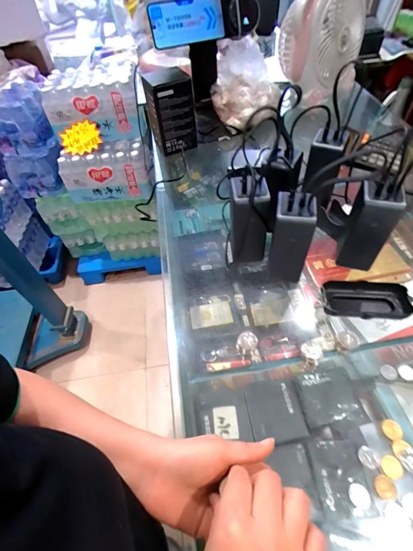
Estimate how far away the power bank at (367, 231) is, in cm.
40.8
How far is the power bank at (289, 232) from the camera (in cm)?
40.0
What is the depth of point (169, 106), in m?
0.620
